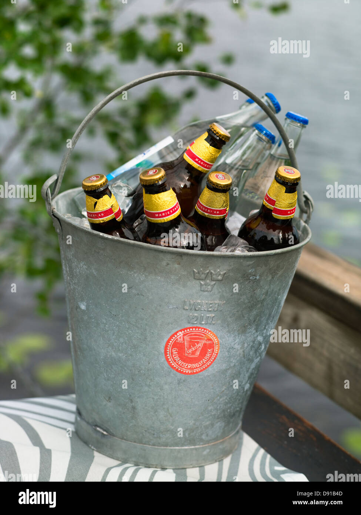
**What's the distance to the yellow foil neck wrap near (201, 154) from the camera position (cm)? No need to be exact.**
88 centimetres.

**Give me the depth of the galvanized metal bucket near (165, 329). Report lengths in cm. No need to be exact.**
84 centimetres.

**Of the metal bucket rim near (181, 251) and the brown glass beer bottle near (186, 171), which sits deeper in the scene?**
The brown glass beer bottle.

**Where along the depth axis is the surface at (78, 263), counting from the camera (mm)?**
857 millimetres.

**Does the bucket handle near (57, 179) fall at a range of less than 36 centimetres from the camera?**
No.

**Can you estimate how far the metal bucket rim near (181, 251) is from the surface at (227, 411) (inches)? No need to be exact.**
10 inches.

